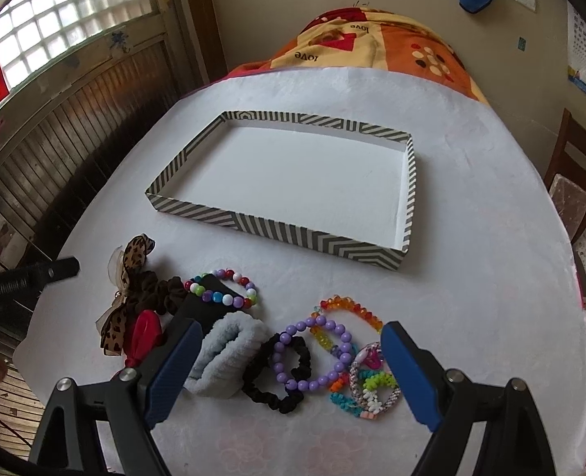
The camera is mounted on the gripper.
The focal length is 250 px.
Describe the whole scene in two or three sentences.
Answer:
A white table holds an empty white box with a striped rim and, in front of it, a pile of hair accessories and colourful beaded bracelets. Dark gripper parts reach in from the bottom edge of the view. An orange patterned cloth lies at the far end of the table, near a wooden bench and a plain wall.
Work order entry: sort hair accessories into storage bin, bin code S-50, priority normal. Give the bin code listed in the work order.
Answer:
The bin code is S-50.
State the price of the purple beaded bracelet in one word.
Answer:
Unknown
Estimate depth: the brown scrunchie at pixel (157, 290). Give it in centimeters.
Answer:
About 22.9 centimetres.
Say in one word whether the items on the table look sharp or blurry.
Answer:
Sharp
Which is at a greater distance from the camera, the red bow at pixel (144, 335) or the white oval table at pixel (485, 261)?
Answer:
The white oval table.
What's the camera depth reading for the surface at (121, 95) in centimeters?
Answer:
About 44.2 centimetres.
